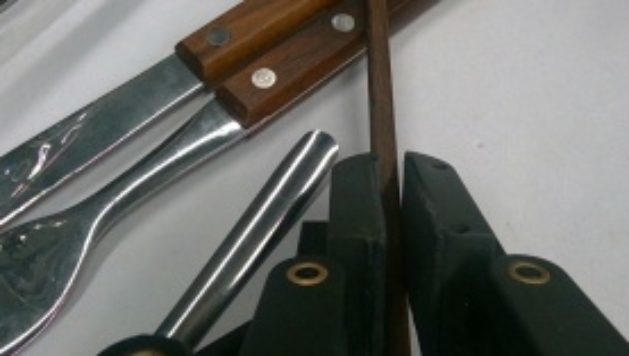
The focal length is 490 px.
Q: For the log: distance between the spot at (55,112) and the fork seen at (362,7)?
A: 3.2 in.
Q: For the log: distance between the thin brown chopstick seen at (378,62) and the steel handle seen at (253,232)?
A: 2.0 in.
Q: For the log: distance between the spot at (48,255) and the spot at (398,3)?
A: 4.0 in.
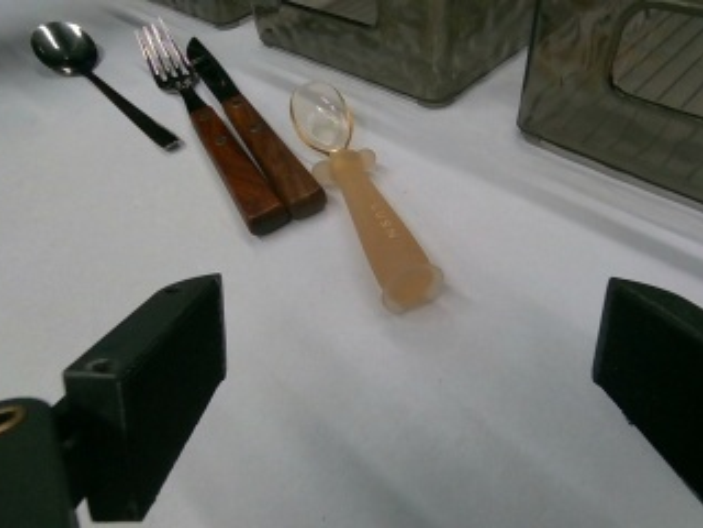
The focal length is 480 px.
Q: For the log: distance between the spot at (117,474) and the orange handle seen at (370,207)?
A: 4.9 in.
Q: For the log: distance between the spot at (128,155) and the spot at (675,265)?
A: 9.6 in.
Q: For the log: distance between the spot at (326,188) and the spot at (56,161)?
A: 6.0 in.
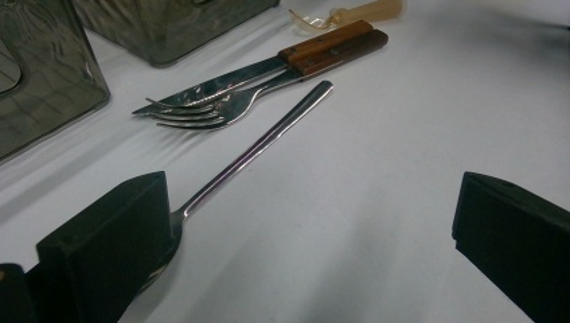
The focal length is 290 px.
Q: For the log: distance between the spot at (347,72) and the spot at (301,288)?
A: 6.4 in.
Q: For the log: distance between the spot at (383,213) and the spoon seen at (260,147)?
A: 2.9 in.
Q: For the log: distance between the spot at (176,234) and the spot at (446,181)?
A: 5.7 in.
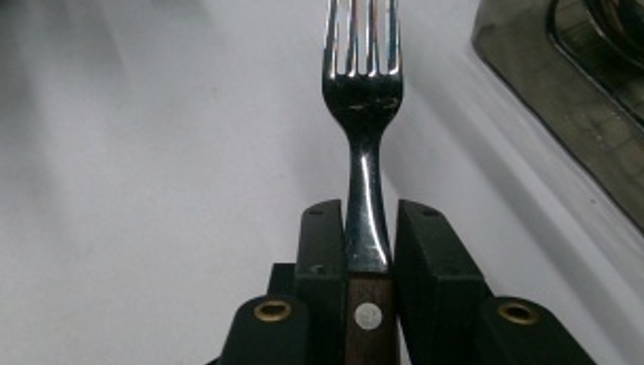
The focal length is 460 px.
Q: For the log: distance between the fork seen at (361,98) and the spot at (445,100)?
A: 2.7 in.
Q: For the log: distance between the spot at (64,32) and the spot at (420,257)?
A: 8.1 in.
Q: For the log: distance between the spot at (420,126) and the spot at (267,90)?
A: 2.4 in.
